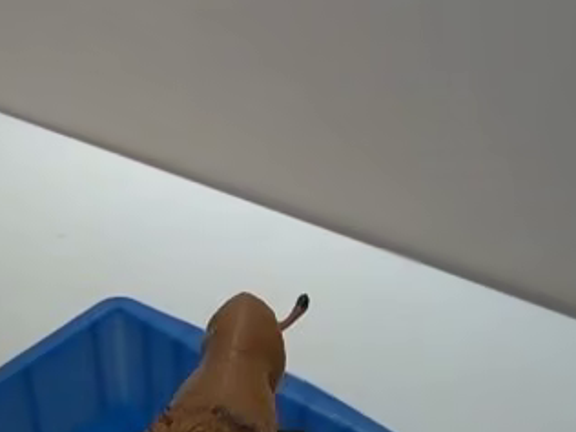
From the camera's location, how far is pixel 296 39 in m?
0.549

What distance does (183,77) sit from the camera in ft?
2.024

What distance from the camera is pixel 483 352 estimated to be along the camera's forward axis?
47.6 centimetres

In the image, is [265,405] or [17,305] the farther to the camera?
[17,305]

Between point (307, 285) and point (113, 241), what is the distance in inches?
6.22

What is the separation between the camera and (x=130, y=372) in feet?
1.272

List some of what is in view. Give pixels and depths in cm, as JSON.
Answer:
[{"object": "reddish-brown doll", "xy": [219, 427], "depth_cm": 15.4}]

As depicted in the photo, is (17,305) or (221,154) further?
(221,154)

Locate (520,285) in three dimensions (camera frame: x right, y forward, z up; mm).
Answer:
(164, 536, -51)

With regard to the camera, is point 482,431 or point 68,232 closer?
point 482,431

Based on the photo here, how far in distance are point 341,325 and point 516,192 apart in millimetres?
148

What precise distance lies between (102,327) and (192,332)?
0.050 meters

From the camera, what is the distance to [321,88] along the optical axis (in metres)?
0.556

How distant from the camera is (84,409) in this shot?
375mm

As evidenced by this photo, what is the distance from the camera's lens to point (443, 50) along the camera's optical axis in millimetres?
500

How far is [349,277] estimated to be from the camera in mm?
537

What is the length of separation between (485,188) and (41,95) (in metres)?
0.450

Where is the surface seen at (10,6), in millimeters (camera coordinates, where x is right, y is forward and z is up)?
(-273, 693, 207)
